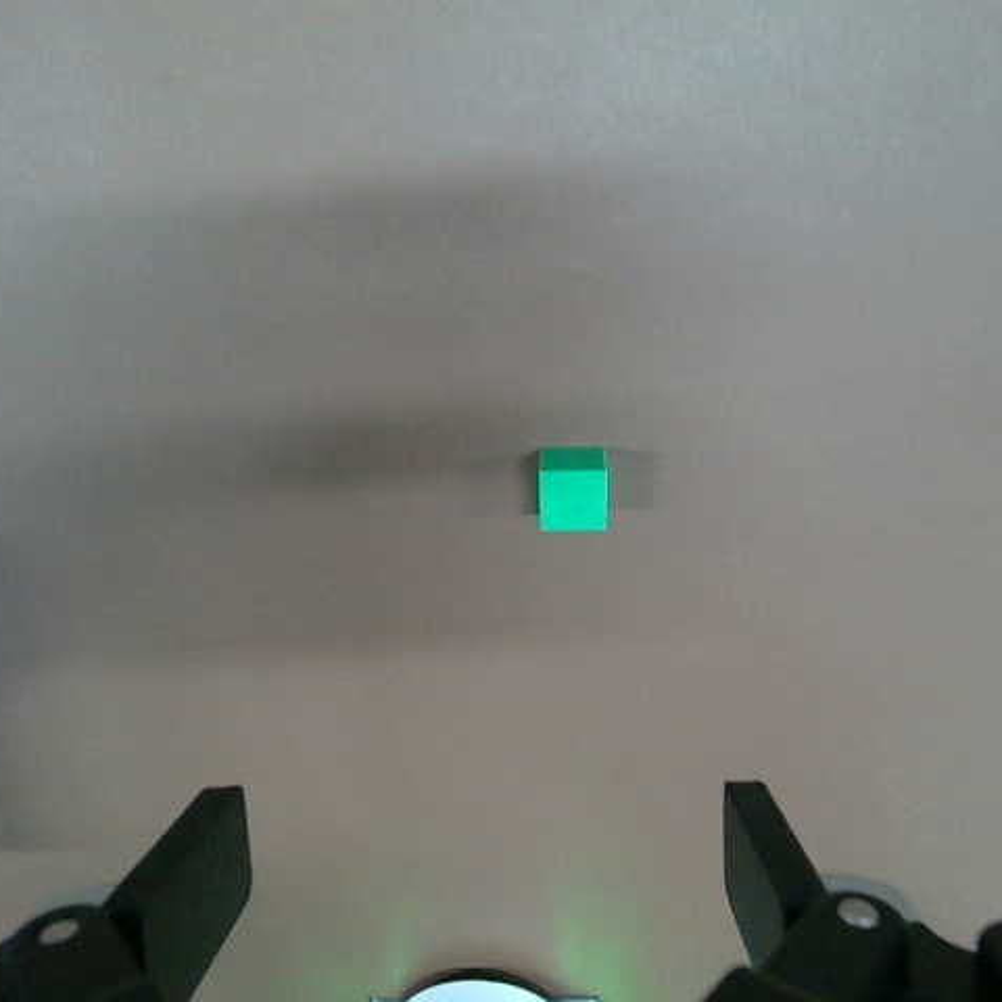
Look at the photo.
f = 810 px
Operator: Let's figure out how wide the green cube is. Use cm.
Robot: around 3.6 cm
